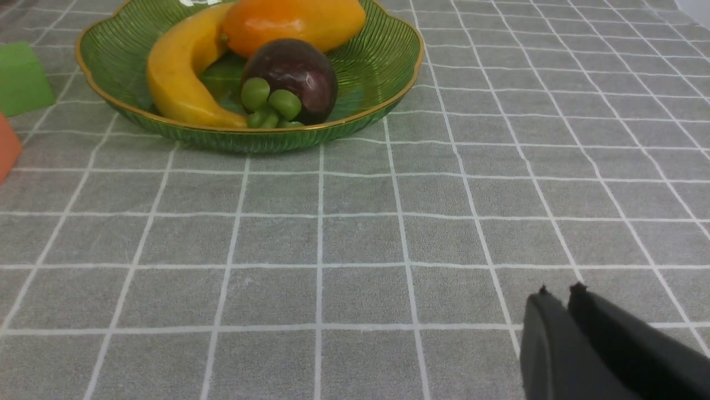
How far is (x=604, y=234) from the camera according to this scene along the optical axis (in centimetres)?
30.5

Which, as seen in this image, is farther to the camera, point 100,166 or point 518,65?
point 518,65

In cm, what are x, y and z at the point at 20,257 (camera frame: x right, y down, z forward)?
(-17.9, 2.5, 26.2)

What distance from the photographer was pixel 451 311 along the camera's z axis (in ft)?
0.839

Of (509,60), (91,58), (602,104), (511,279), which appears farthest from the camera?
(509,60)

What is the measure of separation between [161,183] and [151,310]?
0.315 feet

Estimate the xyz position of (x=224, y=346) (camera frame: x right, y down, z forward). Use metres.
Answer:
(-0.065, 0.063, 0.233)

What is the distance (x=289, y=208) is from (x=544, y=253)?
0.152m

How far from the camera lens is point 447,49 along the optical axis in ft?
1.569

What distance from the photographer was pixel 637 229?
311 mm

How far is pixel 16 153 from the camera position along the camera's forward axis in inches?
12.34

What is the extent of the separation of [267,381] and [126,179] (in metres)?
0.167

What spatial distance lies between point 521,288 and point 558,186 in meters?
0.098

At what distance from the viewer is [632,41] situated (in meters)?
0.518

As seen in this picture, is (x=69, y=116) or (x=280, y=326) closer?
(x=280, y=326)

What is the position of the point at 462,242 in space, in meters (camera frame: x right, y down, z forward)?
(0.056, 0.019, 0.292)

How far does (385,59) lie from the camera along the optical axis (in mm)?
405

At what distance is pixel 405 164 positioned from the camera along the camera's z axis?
0.344 meters

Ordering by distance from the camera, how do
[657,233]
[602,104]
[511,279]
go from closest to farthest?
[511,279]
[657,233]
[602,104]

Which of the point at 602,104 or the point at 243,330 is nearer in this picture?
the point at 243,330

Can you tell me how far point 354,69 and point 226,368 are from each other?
280 mm

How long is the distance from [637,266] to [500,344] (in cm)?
10.4

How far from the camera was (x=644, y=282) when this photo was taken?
10.98 inches
